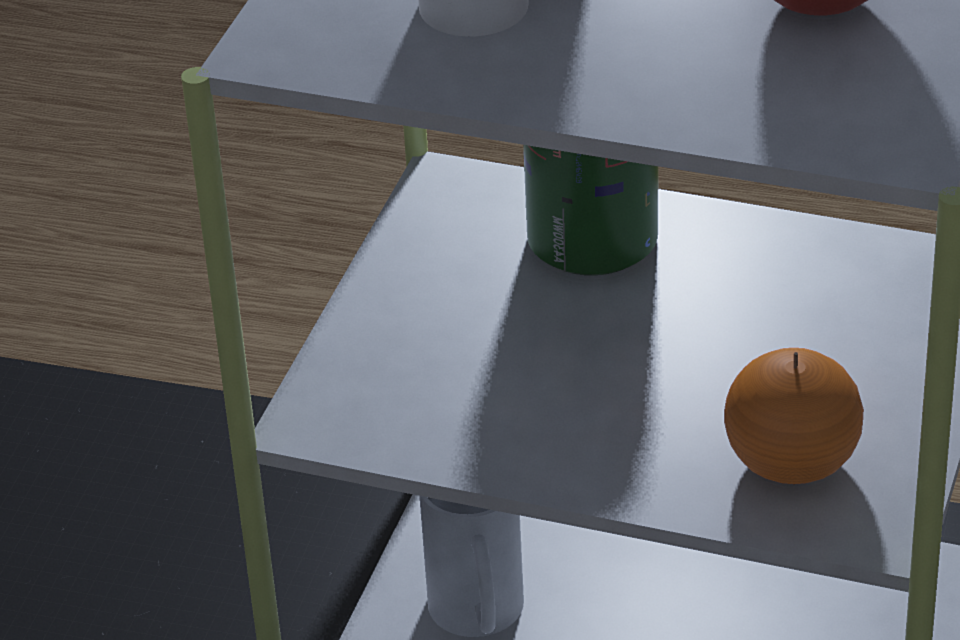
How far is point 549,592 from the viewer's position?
1.942 meters

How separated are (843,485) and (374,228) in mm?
379

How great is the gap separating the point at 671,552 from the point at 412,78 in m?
0.584

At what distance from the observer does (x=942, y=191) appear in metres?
1.394

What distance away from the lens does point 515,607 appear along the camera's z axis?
1.915 m

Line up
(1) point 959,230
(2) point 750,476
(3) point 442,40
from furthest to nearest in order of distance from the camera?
(2) point 750,476 > (3) point 442,40 > (1) point 959,230

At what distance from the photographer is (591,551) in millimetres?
1971

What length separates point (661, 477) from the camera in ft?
5.364

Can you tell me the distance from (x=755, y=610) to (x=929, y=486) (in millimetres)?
432

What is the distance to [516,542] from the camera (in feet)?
6.178

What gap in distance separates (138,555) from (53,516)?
7.9 centimetres

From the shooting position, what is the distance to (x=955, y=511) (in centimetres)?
200.2

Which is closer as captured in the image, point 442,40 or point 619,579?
point 442,40

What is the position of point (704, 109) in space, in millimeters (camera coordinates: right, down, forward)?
(116, -109, 1456)

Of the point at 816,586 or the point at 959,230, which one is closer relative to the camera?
the point at 959,230

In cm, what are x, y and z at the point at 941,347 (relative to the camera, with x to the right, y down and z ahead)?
(23.6, 1.4, 144.3)

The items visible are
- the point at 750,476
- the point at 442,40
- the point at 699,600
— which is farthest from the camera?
the point at 699,600

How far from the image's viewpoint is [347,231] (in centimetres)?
344.1

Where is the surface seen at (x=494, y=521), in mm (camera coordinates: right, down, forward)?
(10, 132, 1850)

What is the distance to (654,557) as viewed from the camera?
196.4cm

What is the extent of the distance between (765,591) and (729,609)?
3.0cm

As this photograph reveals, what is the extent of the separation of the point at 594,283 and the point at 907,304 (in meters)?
0.195
